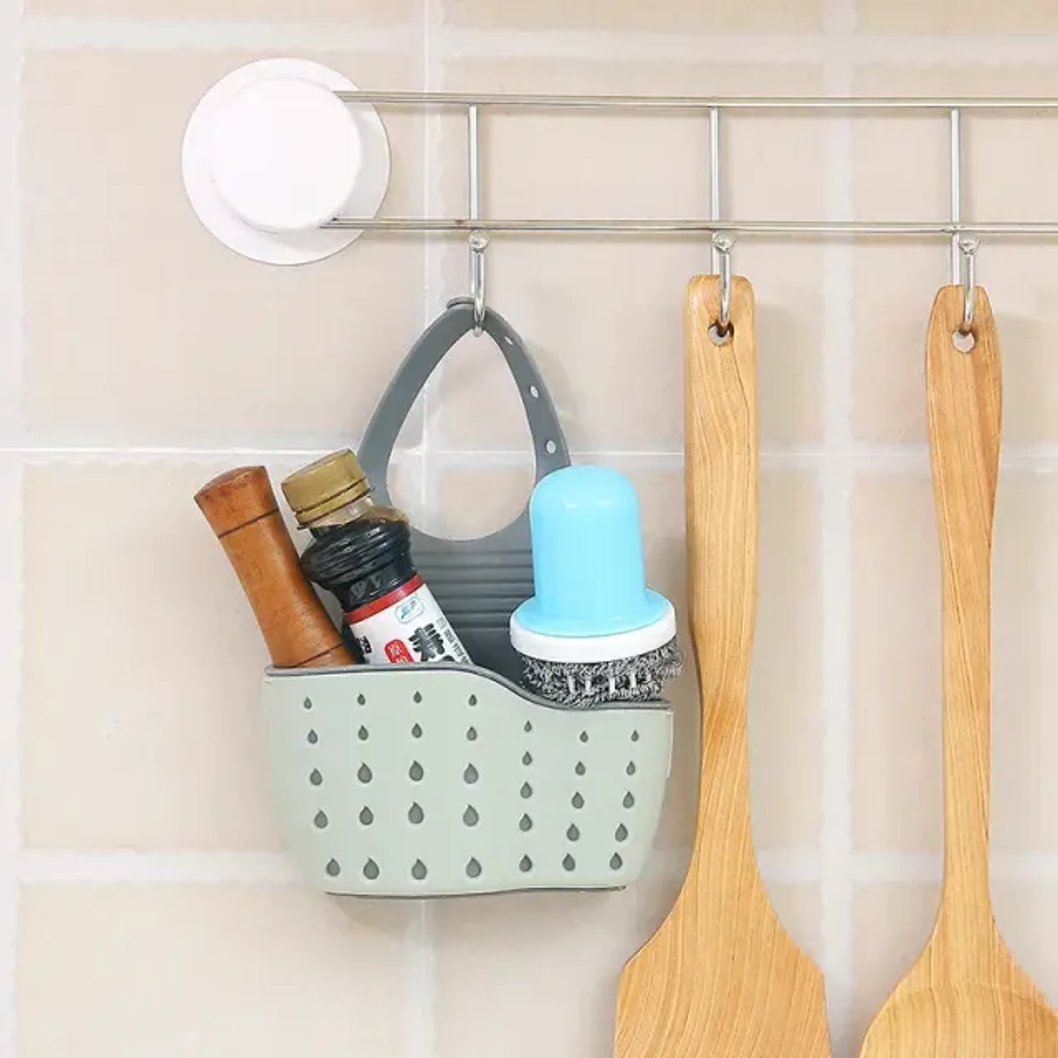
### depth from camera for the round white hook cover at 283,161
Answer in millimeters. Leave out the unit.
690

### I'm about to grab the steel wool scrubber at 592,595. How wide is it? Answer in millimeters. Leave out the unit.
50

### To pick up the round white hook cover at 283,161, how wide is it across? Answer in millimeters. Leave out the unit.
74

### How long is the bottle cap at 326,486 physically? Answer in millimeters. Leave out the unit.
27

